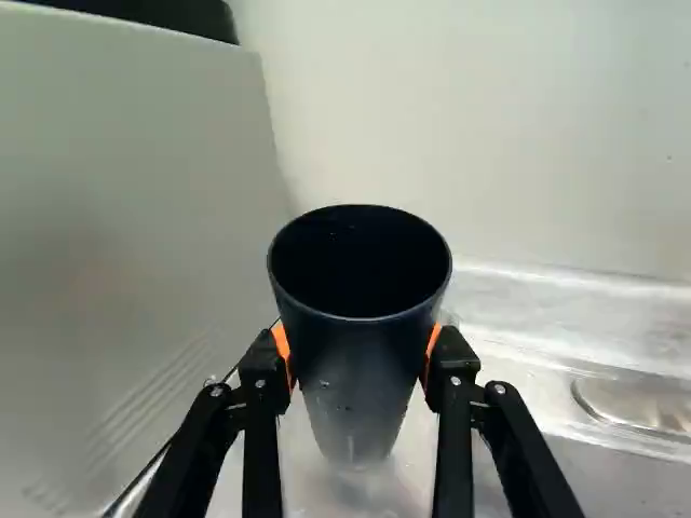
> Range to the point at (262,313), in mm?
About 318 mm.
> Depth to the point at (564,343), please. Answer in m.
About 0.326 m.
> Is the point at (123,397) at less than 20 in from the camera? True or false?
True.
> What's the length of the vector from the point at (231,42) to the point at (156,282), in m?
About 0.230 m.
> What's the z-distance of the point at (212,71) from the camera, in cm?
About 21.0 cm.
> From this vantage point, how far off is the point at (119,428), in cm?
About 17.9 cm.
